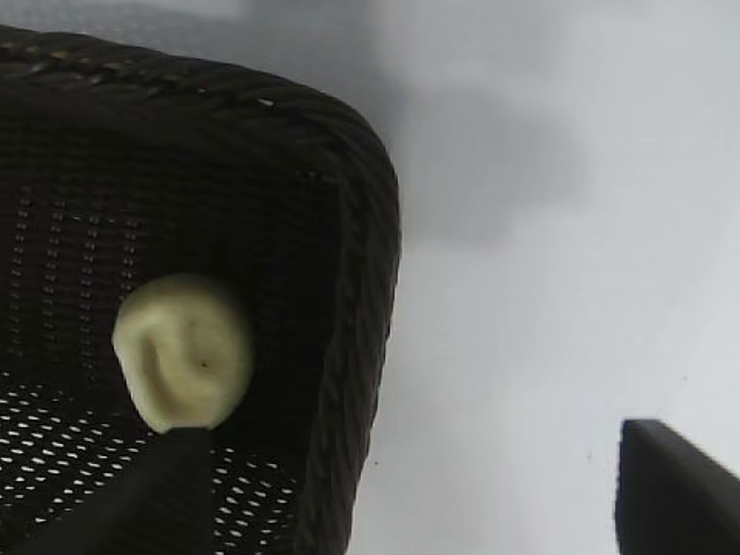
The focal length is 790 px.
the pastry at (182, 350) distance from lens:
0.319 metres
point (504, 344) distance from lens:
0.322 metres
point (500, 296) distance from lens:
0.323 metres
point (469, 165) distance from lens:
0.326 metres
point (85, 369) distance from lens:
0.364 metres
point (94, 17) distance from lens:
0.368 metres
